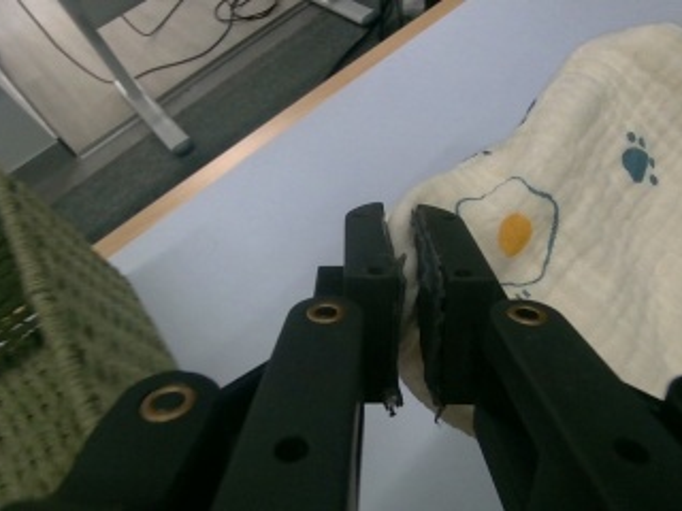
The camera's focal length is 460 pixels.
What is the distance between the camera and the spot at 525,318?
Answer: Looks like 0.073 m.
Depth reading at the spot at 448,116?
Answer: Somewhere near 0.349 m.
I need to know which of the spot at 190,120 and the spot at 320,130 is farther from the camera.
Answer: Farther: the spot at 190,120
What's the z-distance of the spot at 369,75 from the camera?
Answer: Around 0.393 m.
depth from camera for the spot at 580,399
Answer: Close to 0.055 m.
